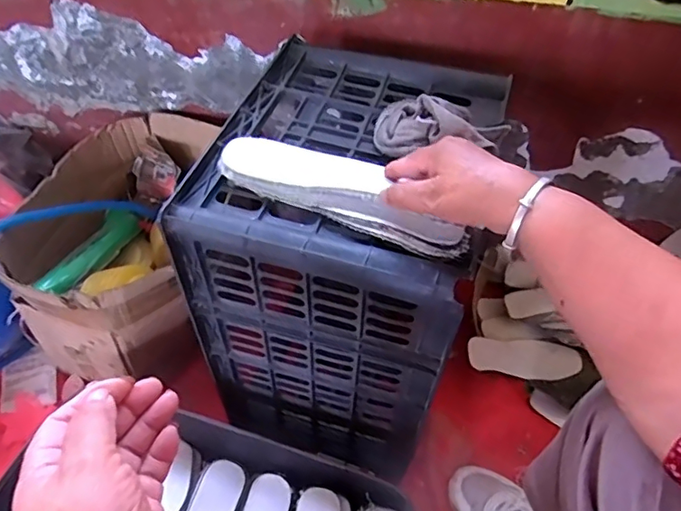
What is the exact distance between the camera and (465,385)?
34.13 inches

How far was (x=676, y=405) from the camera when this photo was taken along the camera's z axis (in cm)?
31.2

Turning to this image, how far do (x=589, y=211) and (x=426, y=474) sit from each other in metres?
0.553

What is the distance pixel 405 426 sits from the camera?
651mm

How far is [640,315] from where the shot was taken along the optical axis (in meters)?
0.315

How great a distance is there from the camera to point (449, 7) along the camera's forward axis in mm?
700

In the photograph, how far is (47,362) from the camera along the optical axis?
886 mm

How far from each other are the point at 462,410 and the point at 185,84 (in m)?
0.698

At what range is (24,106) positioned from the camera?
0.980 metres

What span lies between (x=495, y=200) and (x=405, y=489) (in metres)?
0.550

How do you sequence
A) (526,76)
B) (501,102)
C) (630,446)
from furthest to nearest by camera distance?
(526,76)
(501,102)
(630,446)

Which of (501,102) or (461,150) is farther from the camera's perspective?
(501,102)

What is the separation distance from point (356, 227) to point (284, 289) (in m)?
0.103

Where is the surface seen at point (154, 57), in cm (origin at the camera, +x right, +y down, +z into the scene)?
(-29.6, -31.7, 84.2)

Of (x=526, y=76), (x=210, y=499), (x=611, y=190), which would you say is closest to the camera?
(x=210, y=499)

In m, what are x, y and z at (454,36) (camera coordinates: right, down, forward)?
(0.157, -0.301, 0.725)

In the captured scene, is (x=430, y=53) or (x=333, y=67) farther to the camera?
(x=430, y=53)

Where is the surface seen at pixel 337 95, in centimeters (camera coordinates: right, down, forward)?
(-0.4, -18.2, 59.8)

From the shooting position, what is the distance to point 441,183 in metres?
0.367

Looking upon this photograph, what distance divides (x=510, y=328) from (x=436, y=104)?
1.797ft

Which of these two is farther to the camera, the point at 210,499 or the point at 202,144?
the point at 202,144

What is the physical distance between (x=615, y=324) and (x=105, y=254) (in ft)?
2.383

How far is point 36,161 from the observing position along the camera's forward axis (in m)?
1.031
